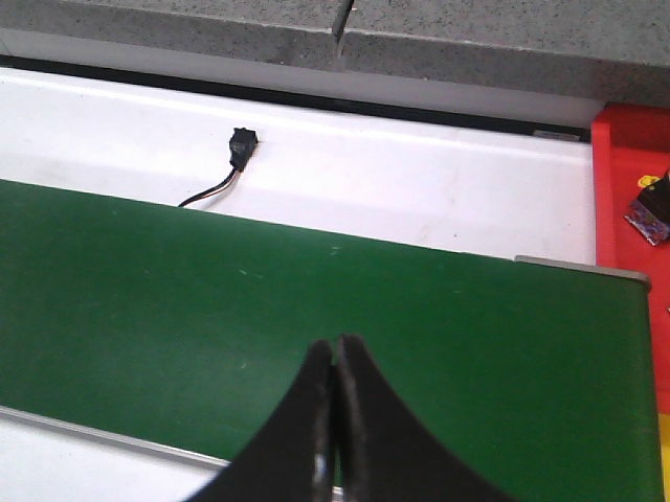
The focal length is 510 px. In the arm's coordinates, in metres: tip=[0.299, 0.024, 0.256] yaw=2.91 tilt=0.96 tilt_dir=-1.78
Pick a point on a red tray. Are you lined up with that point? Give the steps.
Red tray: pixel (631, 135)
Going straight down, the gripper lands at: (360, 500)
Offset right in the picture ≈ 0.235 m
Offset up in the picture ≈ 0.272 m
Picture right, in the arm's axes = (cos(yaw), sin(yaw)) = (cos(2.91), sin(2.91)) = (-0.973, 0.230)
Picture up, in the arm's axes = (-sin(yaw), cos(yaw)) = (-0.230, -0.973)
Move = offset right · picture right + offset up · picture up = 0.235 · (-0.973, 0.230) + 0.272 · (-0.230, -0.973) = (-0.291, -0.211) m
Goal = tip + move = (0.299, 0.024) + (-0.291, -0.211) = (0.008, -0.187) m
Distance to move = √((-0.291)² + (-0.211)²) = 0.359 m
Lined up (within 0.02 m)? 0.359 ≥ 0.02, so no
